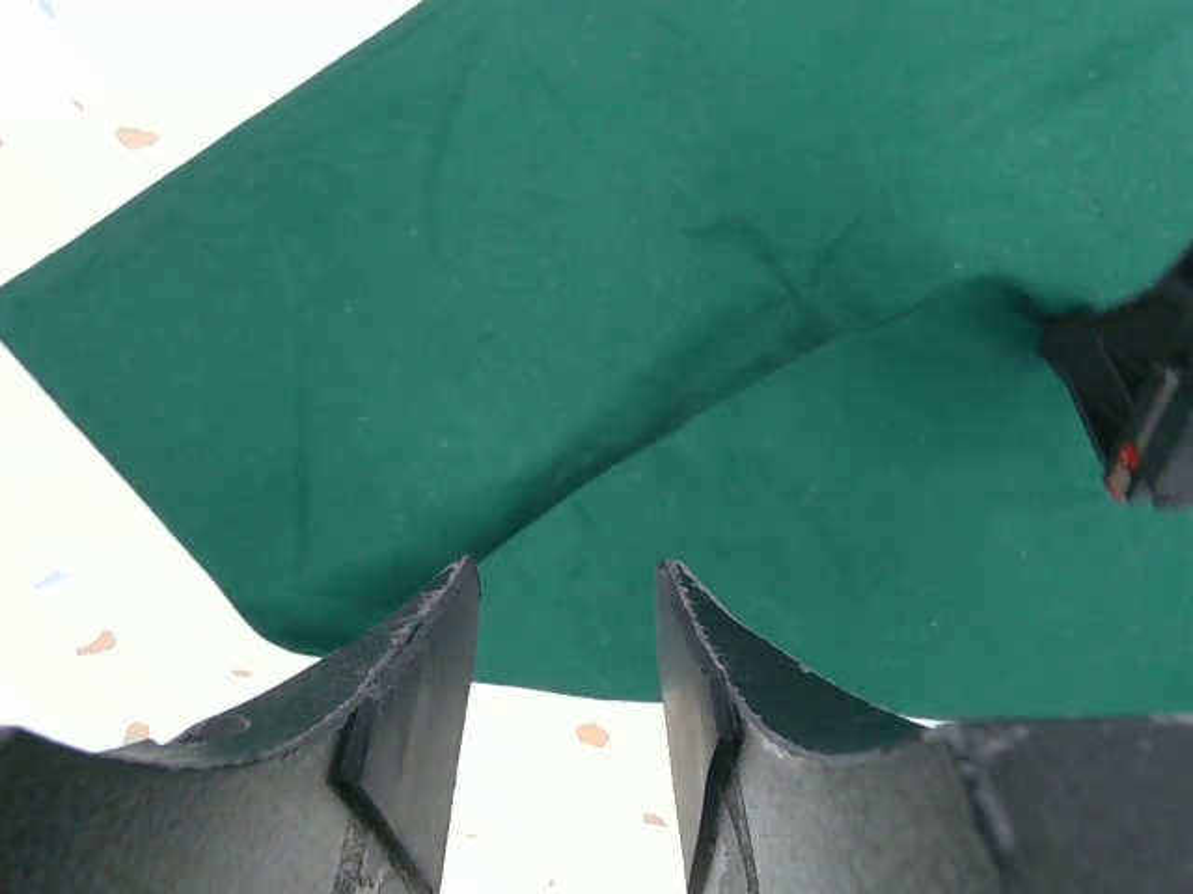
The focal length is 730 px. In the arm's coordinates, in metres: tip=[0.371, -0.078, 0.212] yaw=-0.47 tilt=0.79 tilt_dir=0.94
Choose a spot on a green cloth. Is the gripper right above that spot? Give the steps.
Green cloth: at (569, 293)
Where the gripper would land: (514, 478)
Offset right in the image ≈ 0.025 m
Offset up in the image ≈ 0.087 m
Image right, in the arm's axes = (cos(yaw), sin(yaw)) = (cos(-0.47), sin(-0.47)) = (0.892, -0.453)
Image up, in the arm's axes = (-sin(yaw), cos(yaw)) = (0.453, 0.892)
Move = offset right * image right + offset up * image up = 0.025 * (0.892, -0.453) + 0.087 * (0.453, 0.892) = (0.062, 0.066) m
New position = tip + move = (0.371, -0.078) + (0.062, 0.066) = (0.433, -0.012) m
Length of the move = sqrt(0.062^2 + 0.066^2) = 0.091 m
Lined up (within 0.02 m)? 0.091 >= 0.02, so no
